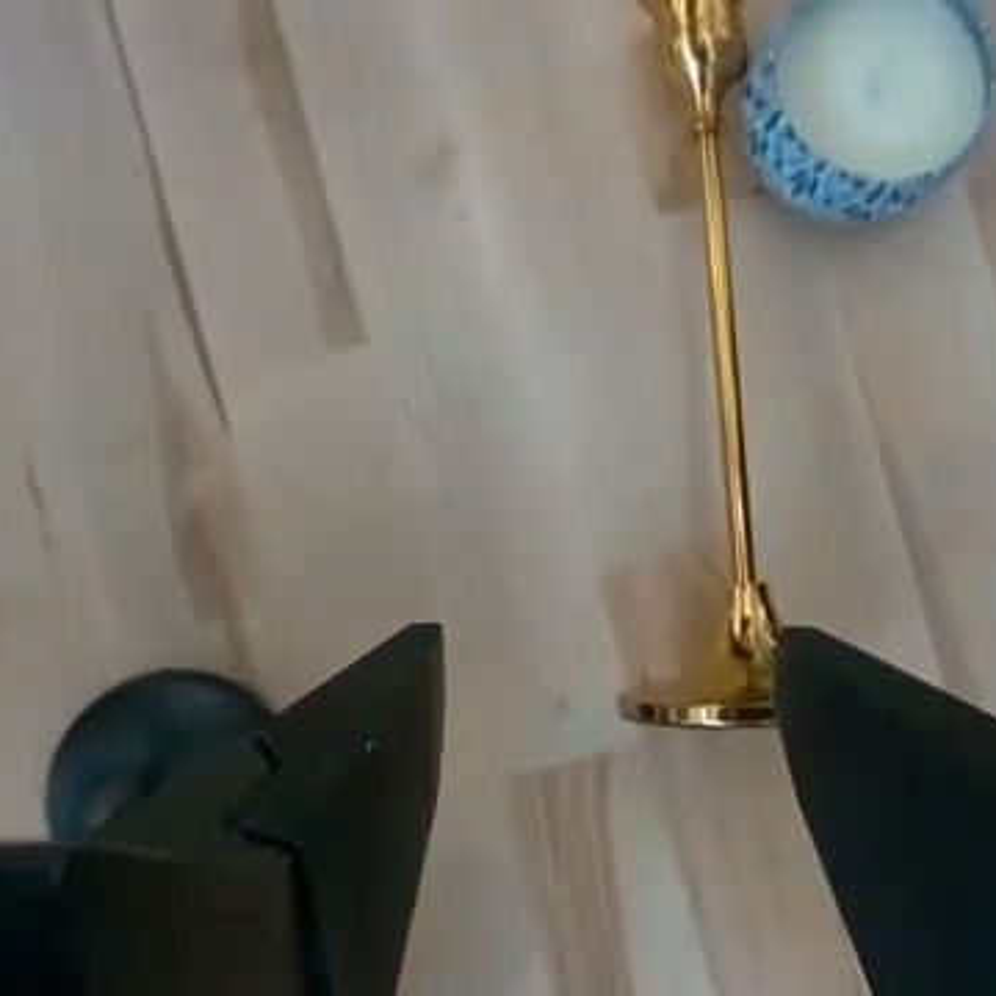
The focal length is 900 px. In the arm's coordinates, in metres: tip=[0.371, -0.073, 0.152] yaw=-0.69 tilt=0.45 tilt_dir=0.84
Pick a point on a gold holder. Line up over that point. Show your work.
Gold holder: pixel (720, 695)
Spot straight below the gripper: (563, 627)
Error right in the image ≈ 0.042 m
Error up in the image ≈ -0.019 m
Image right, in the arm's axes = (cos(yaw), sin(yaw)) = (cos(-0.69), sin(-0.69)) = (0.771, -0.637)
Image up, in the arm's axes = (-sin(yaw), cos(yaw)) = (0.637, 0.771)
Move = error right × image right + error up × image up = 0.042 × (0.771, -0.637) + (-0.019) × (0.637, 0.771) = (0.020, -0.041) m
Target = tip + move = (0.371, -0.073) + (0.020, -0.041) = (0.391, -0.114) m
Length of the move = √(0.020² + (-0.041)²) = 0.046 m
Lined up before moving (within 0.02 m)? 0.046 ≥ 0.02, so no
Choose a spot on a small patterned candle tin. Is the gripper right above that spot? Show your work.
Small patterned candle tin: pixel (836, 195)
Spot straight below the gripper: (563, 627)
Error right in the image ≈ 0.069 m
Error up in the image ≈ 0.110 m
Image right, in the arm's axes = (cos(yaw), sin(yaw)) = (cos(-0.69), sin(-0.69)) = (0.771, -0.637)
Image up, in the arm's axes = (-sin(yaw), cos(yaw)) = (0.637, 0.771)
Move = error right × image right + error up × image up = 0.069 × (0.771, -0.637) + 0.110 × (0.637, 0.771) = (0.123, 0.041) m
Target = tip + move = (0.371, -0.073) + (0.123, 0.041) = (0.494, -0.032) m
Length of the move = √(0.123² + 0.041²) = 0.130 m
Lined up (within 0.02 m)? 0.130 ≥ 0.02, so no
